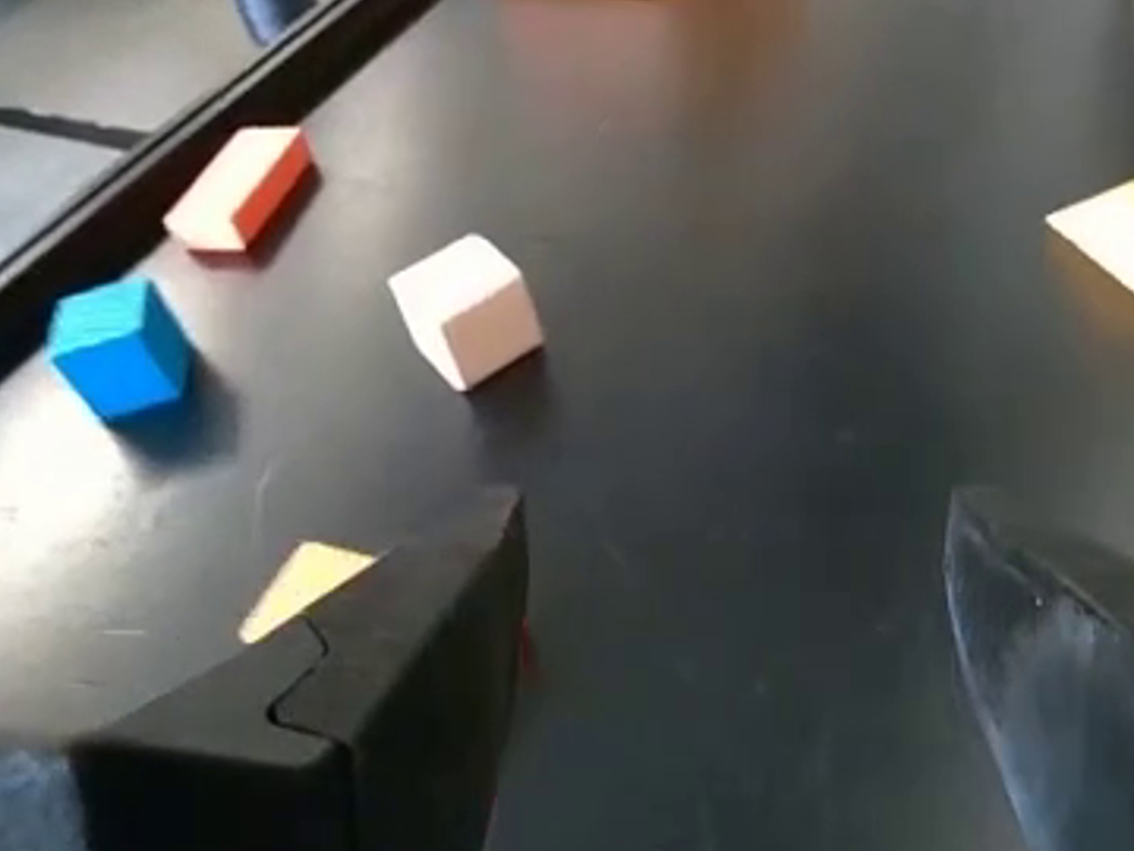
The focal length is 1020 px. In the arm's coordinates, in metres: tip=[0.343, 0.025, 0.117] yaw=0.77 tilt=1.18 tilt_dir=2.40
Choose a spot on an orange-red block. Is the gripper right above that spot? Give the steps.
Orange-red block: at (259, 165)
Where the gripper would land: below the image
Gap right in the image ≈ -0.182 m
Gap up in the image ≈ 0.275 m
Image right, in the arm's axes = (cos(yaw), sin(yaw)) = (cos(0.77), sin(0.77)) = (0.718, 0.696)
Image up, in the arm's axes = (-sin(yaw), cos(yaw)) = (-0.696, 0.718)
Move = gap right · image right + gap up · image up = -0.182 · (0.718, 0.696) + 0.275 · (-0.696, 0.718) = (-0.322, 0.071) m
New position = tip + move = (0.343, 0.025) + (-0.322, 0.071) = (0.021, 0.096) m
Length of the move = √((-0.322)² + 0.071²) = 0.330 m
Lined up (within 0.02 m)? 0.330 ≥ 0.02, so no
